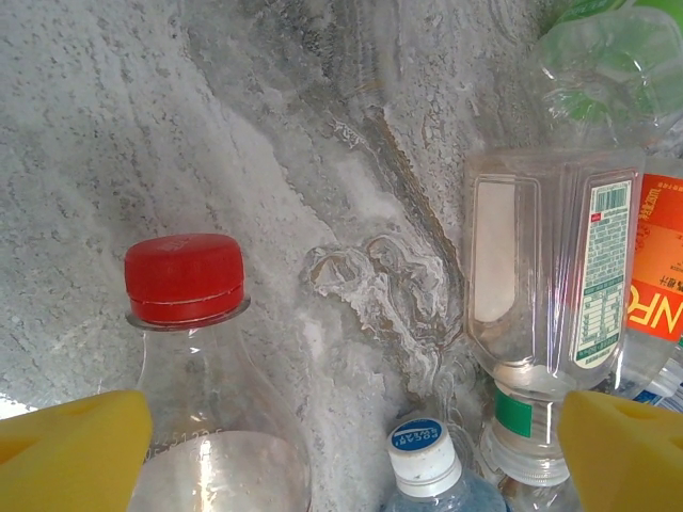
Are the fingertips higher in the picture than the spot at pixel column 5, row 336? no
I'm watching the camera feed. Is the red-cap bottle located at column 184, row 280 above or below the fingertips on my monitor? above
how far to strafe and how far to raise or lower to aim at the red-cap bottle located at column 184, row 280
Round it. 4cm to the left, 2cm up
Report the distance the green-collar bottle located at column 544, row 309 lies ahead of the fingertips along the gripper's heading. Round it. 7cm
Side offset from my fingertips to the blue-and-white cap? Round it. 3cm to the right
